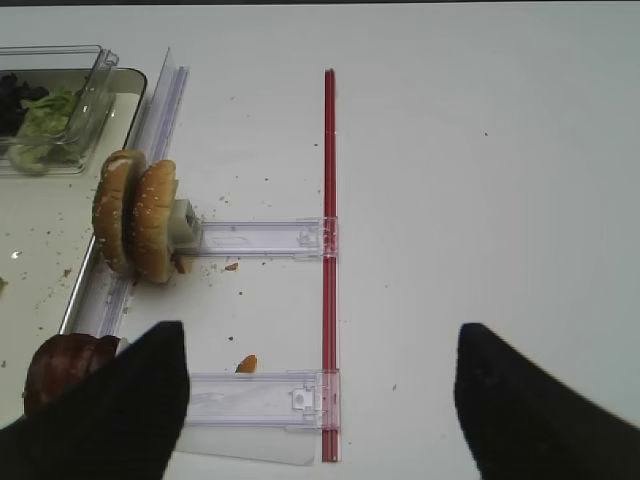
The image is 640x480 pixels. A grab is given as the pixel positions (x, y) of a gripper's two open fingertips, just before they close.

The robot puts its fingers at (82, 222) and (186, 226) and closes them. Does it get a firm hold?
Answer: Yes

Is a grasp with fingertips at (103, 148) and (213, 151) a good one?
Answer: No

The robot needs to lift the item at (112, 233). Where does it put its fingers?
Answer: [[80, 209], [203, 194]]

